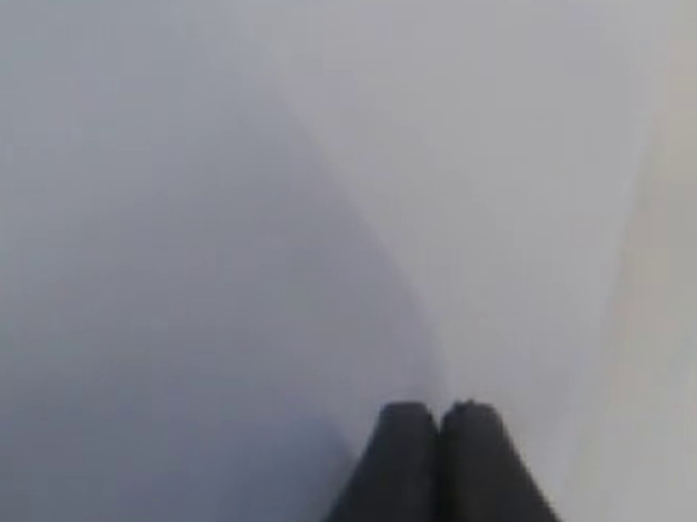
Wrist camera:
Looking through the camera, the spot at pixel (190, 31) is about 11 centimetres away.
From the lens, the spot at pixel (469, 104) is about 13 centimetres away.
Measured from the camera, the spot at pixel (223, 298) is 11 centimetres away.
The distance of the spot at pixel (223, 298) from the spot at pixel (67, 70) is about 3 centimetres.
